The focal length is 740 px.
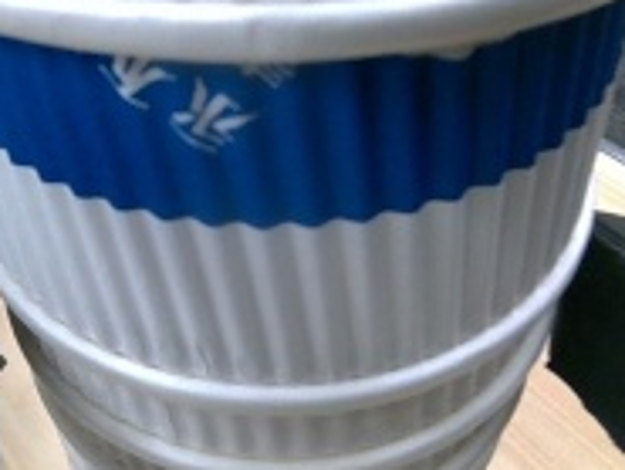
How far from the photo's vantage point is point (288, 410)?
0.064 metres

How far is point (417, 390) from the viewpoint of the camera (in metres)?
0.067

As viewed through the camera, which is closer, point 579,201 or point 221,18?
point 221,18

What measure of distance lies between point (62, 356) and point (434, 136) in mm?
41

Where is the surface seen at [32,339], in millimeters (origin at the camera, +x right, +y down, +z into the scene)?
(-29, 11, 74)

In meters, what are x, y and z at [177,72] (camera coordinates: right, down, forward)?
(-0.008, -0.010, 0.045)

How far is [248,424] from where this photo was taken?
6.7cm

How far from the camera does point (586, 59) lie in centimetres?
5.5

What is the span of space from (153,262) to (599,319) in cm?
5.9

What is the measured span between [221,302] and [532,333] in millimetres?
36

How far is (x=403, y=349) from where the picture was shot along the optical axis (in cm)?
6.4

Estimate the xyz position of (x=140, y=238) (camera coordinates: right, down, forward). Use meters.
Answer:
(-0.013, 0.000, 0.054)

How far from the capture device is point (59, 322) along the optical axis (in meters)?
0.066

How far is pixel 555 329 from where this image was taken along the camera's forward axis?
102 millimetres

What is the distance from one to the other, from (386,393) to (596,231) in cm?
4.2

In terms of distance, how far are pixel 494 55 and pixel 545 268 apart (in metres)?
0.029

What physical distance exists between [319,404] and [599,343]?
0.144 ft

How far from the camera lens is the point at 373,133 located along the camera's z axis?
0.049 meters

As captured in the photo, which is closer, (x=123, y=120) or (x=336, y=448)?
(x=123, y=120)

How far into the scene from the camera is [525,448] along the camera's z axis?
0.344m
